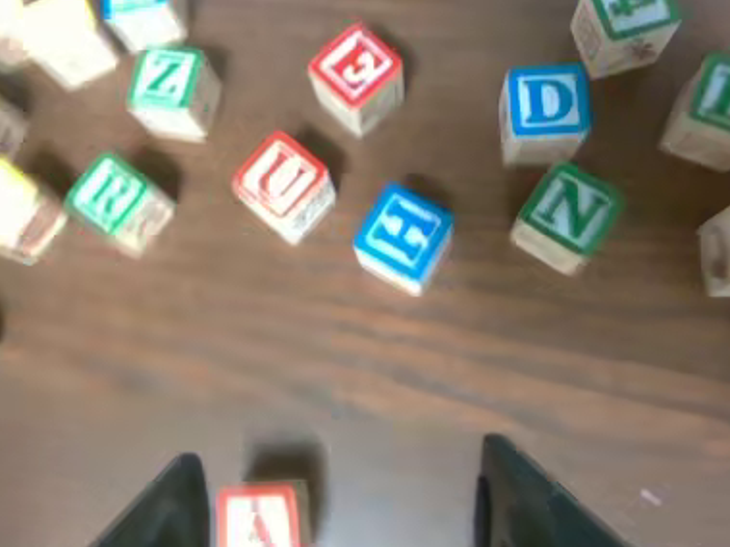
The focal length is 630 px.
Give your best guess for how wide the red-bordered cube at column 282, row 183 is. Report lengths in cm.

3.9 centimetres.

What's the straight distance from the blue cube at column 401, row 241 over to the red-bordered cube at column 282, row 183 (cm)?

5.5 centimetres.

